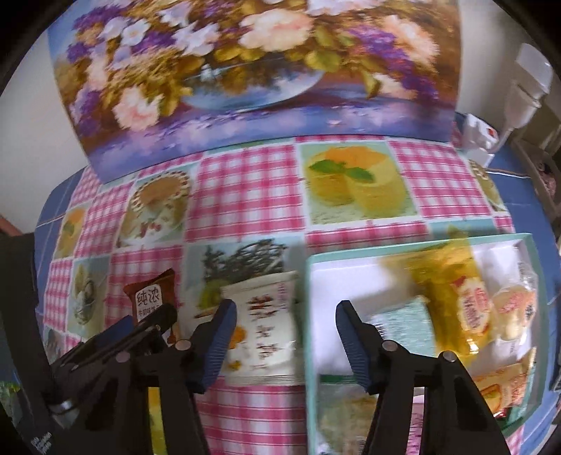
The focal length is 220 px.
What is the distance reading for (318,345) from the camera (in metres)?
0.153

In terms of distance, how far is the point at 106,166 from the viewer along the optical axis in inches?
10.12

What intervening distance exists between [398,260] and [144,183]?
33.1 centimetres

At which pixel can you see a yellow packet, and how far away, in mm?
(452, 298), 113 mm

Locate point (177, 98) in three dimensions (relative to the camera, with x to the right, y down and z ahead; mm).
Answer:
(-132, -185, 196)

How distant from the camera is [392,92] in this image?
0.188 meters

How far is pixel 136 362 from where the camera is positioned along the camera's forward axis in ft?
0.203

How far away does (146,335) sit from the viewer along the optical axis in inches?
3.70

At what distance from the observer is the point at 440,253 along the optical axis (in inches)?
5.53

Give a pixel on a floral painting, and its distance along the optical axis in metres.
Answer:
[245, 70], 0.179 metres

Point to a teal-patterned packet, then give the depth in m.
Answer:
(407,326), 0.127 m

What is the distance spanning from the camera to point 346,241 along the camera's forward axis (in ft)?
0.617

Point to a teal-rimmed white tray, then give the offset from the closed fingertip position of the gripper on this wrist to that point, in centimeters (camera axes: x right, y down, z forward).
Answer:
[414,247], offset (10.4, -3.6, 2.2)

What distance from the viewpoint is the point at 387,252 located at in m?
0.158

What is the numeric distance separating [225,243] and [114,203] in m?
0.227

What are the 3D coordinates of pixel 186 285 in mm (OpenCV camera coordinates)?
(-94, 38, 189)

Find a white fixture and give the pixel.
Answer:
[526,88]

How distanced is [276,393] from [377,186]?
221 millimetres

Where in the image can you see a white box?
(477, 133)

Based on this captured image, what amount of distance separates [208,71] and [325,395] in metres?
0.335

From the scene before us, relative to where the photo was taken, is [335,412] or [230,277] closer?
[335,412]

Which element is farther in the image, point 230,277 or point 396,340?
point 230,277

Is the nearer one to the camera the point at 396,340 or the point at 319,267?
the point at 396,340
